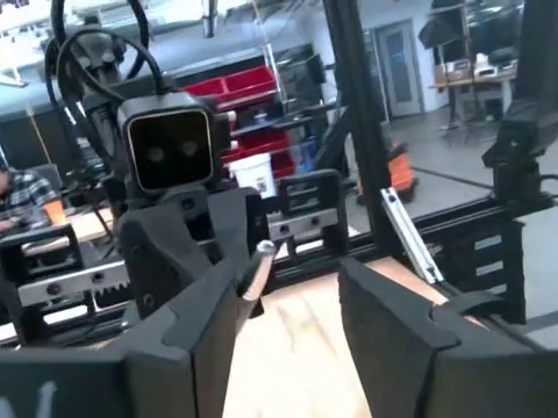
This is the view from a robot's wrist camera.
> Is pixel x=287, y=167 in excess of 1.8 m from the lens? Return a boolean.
True
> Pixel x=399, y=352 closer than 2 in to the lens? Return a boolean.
False
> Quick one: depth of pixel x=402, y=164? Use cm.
336.6 cm
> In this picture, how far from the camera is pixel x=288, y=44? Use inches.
163.1 in
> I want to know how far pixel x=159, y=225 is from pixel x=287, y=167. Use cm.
376.0 cm
